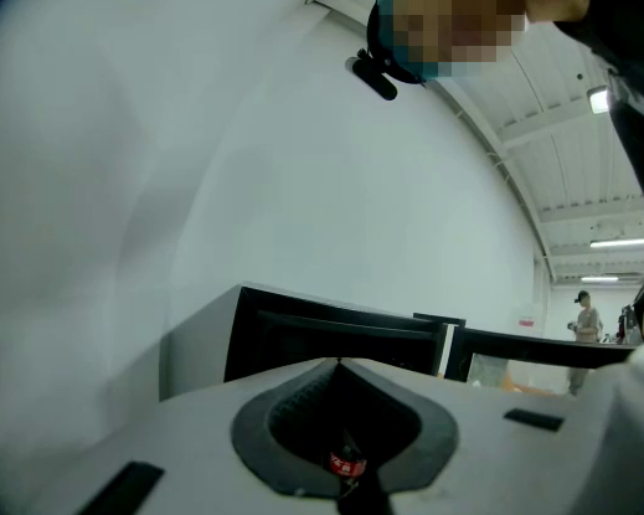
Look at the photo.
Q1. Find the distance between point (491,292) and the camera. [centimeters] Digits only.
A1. 134.6

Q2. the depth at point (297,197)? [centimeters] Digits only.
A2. 59.7

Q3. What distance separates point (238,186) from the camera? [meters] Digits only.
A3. 0.510

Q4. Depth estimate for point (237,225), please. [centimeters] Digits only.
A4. 50.6

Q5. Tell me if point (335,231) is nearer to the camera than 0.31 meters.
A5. No

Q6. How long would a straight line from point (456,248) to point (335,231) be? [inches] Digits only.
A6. 35.7

